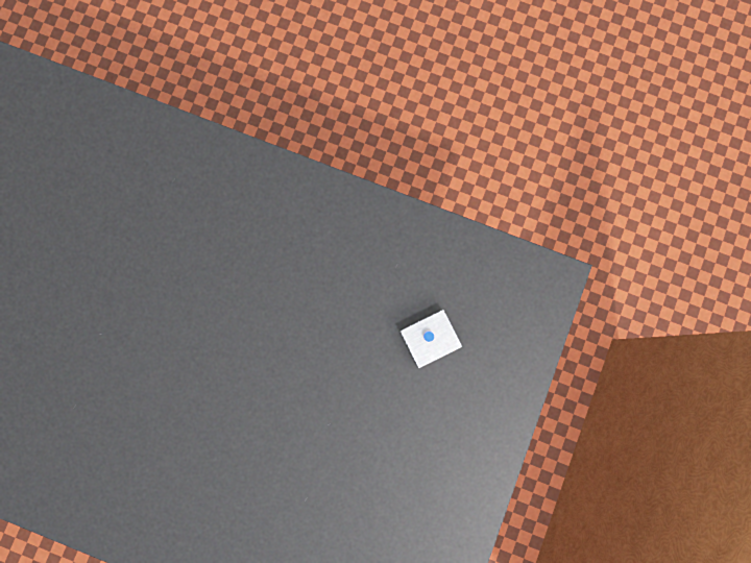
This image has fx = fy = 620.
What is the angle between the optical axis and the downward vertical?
About 7 degrees
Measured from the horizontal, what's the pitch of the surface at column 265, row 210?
About 0 degrees
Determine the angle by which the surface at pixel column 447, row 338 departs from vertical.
About 90 degrees
